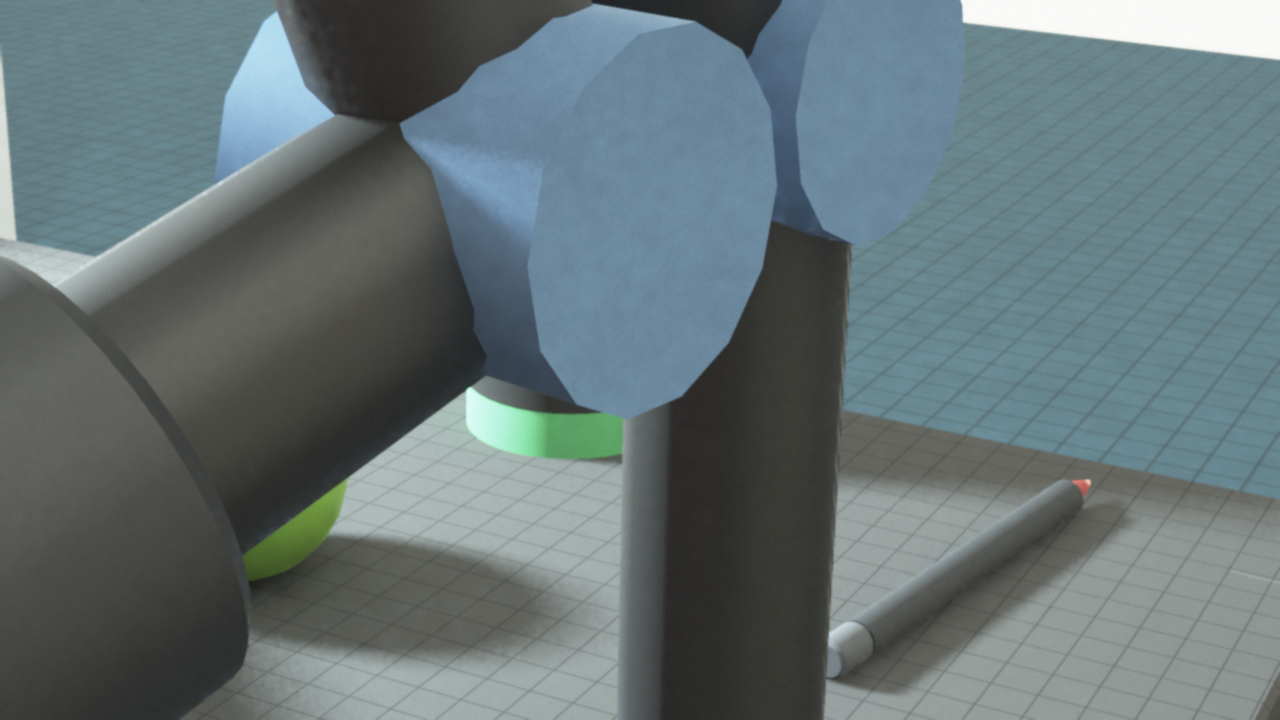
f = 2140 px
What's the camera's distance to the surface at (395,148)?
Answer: about 27.1 cm
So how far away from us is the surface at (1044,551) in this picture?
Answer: about 61.2 cm
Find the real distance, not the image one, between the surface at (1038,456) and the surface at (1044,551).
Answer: about 7.2 cm
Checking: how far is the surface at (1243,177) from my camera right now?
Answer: about 384.9 cm
